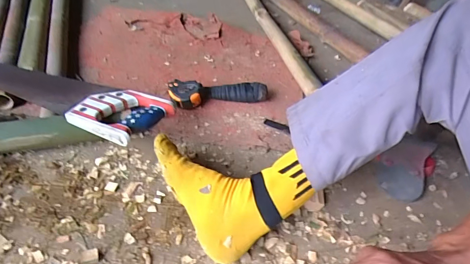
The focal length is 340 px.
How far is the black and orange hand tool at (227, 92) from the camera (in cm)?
73.0
